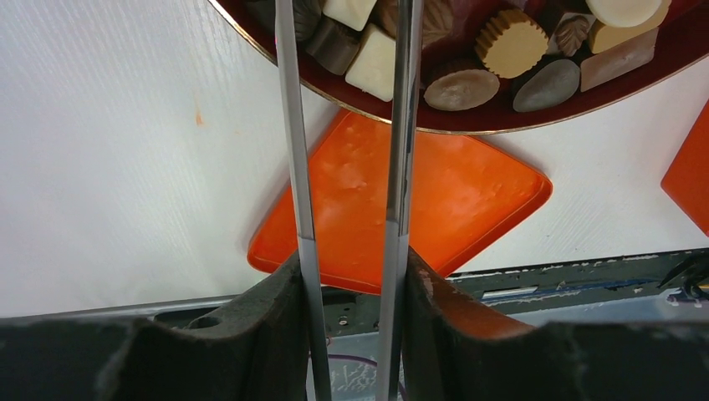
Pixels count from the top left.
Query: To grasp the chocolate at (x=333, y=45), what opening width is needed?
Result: 1.9 centimetres
